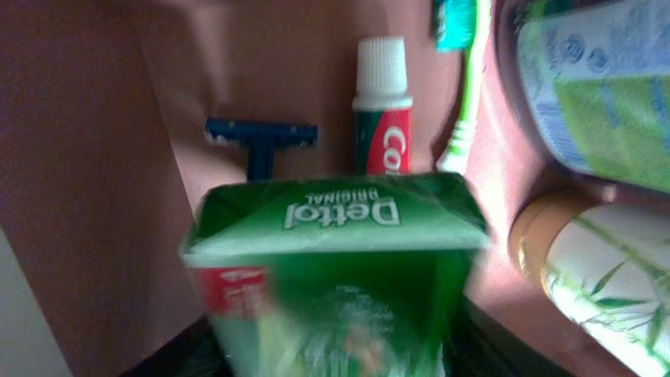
Between the white cap at pixel (382, 68) and the green toothbrush at pixel (462, 31), how far is it, in cm? Answer in JSON.
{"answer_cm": 3.4}
Tell me how wide the white cap is. Measure in cm. Answer in JSON.
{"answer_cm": 1.7}
depth from camera for the blue razor
Measure in cm. Answer in JSON.
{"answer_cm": 12.8}
